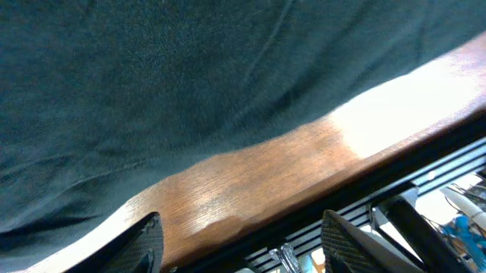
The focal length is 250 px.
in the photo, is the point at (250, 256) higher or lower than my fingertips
The point at (250, 256) is lower in the photo.
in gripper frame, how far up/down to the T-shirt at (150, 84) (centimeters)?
It's 4 cm up.
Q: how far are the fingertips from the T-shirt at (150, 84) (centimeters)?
I estimate 8 cm.
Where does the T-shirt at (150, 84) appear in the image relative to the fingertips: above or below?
The T-shirt at (150, 84) appears above the fingertips in the image.
